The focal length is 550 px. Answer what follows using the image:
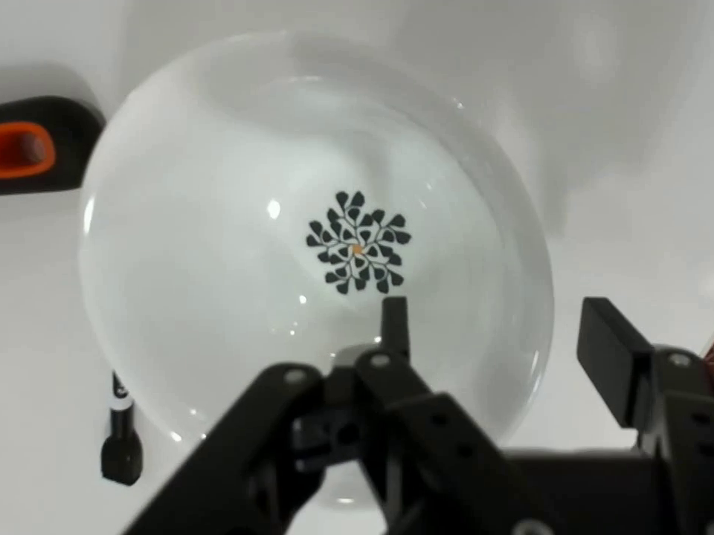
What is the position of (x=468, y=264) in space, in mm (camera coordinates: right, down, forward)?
(41, -1, 198)

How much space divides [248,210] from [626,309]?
160 mm

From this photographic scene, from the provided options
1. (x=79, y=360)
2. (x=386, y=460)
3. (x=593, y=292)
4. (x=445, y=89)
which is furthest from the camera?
(x=79, y=360)

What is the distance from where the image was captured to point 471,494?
0.245 ft

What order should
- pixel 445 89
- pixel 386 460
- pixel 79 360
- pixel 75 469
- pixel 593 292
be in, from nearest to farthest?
pixel 386 460
pixel 445 89
pixel 593 292
pixel 79 360
pixel 75 469

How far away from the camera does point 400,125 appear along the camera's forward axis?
18.1cm

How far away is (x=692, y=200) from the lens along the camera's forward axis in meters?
0.204

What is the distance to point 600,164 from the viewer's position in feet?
0.665

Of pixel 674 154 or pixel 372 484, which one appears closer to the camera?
pixel 372 484

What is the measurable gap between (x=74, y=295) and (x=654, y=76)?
0.263 meters

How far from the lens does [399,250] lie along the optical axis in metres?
0.211

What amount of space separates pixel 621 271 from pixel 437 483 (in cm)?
17.1

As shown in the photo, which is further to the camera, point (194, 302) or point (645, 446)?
point (194, 302)

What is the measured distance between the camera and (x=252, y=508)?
0.085m

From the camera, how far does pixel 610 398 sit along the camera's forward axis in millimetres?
141

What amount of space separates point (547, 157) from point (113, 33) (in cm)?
17.1

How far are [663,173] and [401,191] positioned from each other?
0.101m

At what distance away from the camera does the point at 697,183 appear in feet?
0.660

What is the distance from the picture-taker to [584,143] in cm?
20.0

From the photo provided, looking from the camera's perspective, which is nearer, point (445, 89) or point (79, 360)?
point (445, 89)

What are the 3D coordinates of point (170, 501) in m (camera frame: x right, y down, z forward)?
(-0.028, 0.036, 0.085)

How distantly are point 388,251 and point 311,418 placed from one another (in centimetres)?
10.8

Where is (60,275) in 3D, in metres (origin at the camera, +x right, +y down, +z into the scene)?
(-0.138, 0.004, 0.265)
